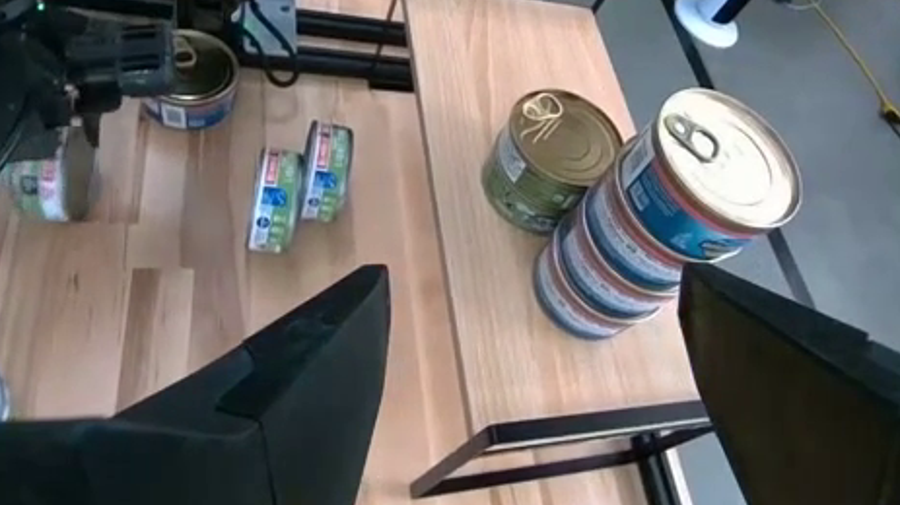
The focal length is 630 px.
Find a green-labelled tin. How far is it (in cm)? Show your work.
Pixel: (280, 177)
Edges: (270, 250), (284, 150)
Apparent span = sqrt((284 - 270)^2 + (250 - 150)^2) = 101 px
Real span ≈ 7.9 cm
Depth = focal length * real span / apparent span = 630 * 7.9 / 101 = 49.3 cm
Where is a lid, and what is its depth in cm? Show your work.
Pixel: (729, 158)
Edges: (667, 100), (785, 218)
Apparent span = sqrt((785 - 667)^2 + (218 - 100)^2) = 167 px
Real span ≈ 8.4 cm
Depth = focal length * real span / apparent span = 630 * 8.4 / 167 = 31.7 cm
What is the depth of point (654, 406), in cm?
38.5
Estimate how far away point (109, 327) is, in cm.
46.0
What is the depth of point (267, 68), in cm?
63.2
